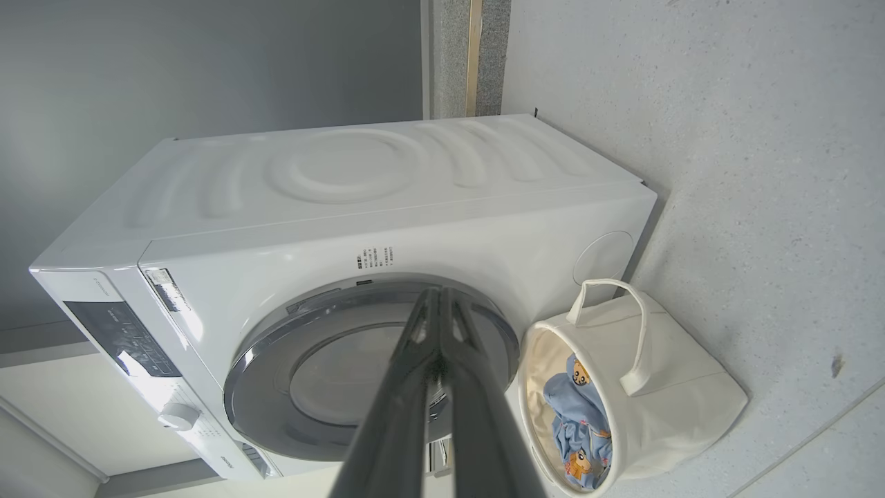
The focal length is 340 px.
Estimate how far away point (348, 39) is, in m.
1.046
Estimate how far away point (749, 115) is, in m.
0.418
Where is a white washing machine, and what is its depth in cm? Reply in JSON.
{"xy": [238, 272], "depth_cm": 43.3}
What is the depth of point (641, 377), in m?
0.410
